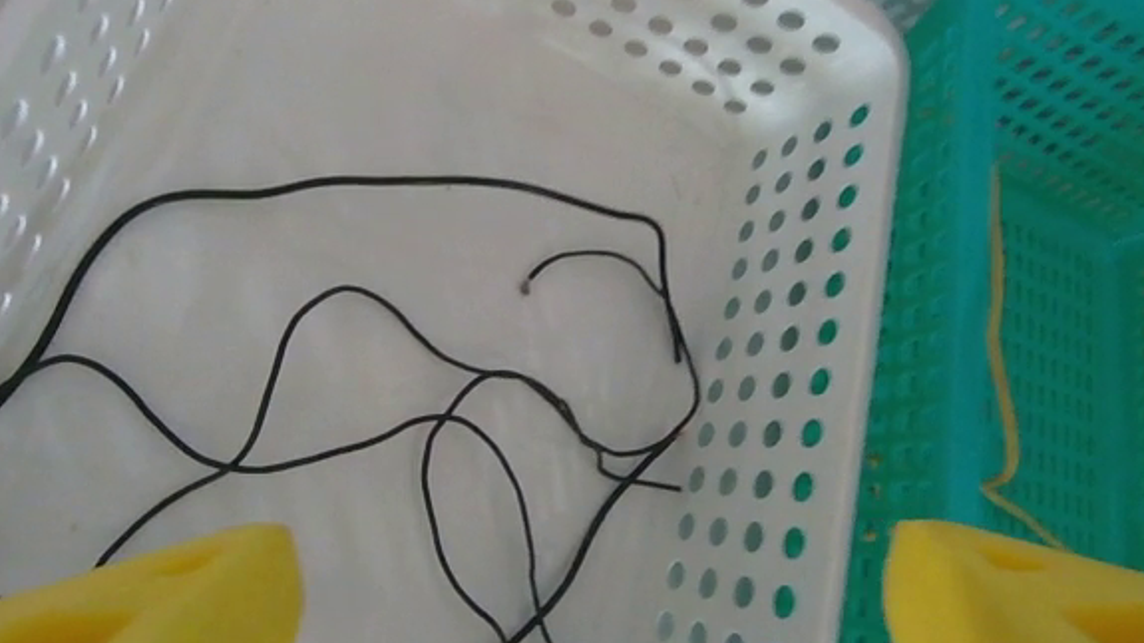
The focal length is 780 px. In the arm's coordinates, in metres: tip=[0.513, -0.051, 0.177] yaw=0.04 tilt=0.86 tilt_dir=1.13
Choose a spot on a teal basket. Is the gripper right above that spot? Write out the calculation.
Teal basket: pixel (1067, 68)
Where the gripper would land: (339, 524)
Offset right in the image ≈ 0.256 m
Offset up in the image ≈ 0.171 m
Image right, in the arm's axes = (cos(yaw), sin(yaw)) = (cos(0.04), sin(0.04)) = (0.999, 0.040)
Image up, in the arm's axes = (-sin(yaw), cos(yaw)) = (-0.040, 0.999)
Move = offset right * image right + offset up * image up = 0.256 * (0.999, 0.040) + 0.171 * (-0.040, 0.999) = (0.249, 0.181) m
New position = tip + move = (0.513, -0.051) + (0.249, 0.181) = (0.762, 0.130) m
Distance to move = sqrt(0.249^2 + 0.181^2) = 0.308 m
Lined up (within 0.02 m)? 0.308 >= 0.02, so no
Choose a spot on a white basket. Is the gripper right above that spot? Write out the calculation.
White basket: pixel (263, 2)
Where the gripper would land: (339, 524)
Offset right in the image ≈ -0.036 m
Offset up in the image ≈ 0.151 m
Image right, in the arm's axes = (cos(yaw), sin(yaw)) = (cos(0.04), sin(0.04)) = (0.999, 0.040)
Image up, in the arm's axes = (-sin(yaw), cos(yaw)) = (-0.040, 0.999)
Move = offset right * image right + offset up * image up = -0.036 * (0.999, 0.040) + 0.151 * (-0.040, 0.999) = (-0.042, 0.149) m
New position = tip + move = (0.513, -0.051) + (-0.042, 0.149) = (0.471, 0.098) m
Distance to move = sqrt((-0.042)^2 + 0.149^2) = 0.155 m
Lined up (within 0.02 m)? 0.155 >= 0.02, so no
